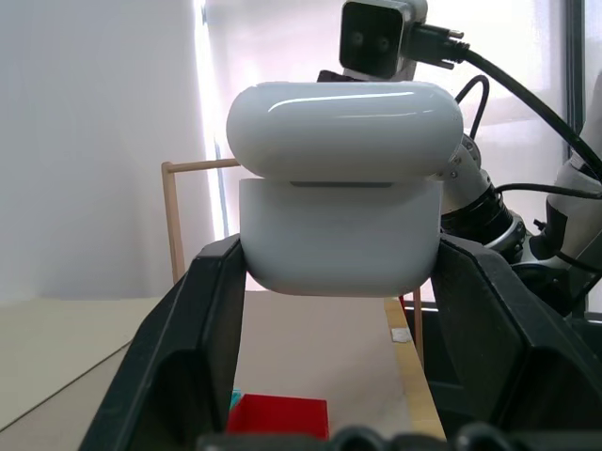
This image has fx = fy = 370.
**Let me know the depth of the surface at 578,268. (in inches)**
about 12.2 in

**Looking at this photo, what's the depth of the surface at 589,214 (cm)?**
about 28.8 cm

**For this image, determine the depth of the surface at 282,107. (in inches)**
about 3.0 in

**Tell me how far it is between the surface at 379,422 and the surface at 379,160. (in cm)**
about 30.7 cm

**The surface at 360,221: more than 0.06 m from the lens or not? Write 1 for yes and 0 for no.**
1

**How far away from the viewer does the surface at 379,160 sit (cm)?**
about 7.7 cm

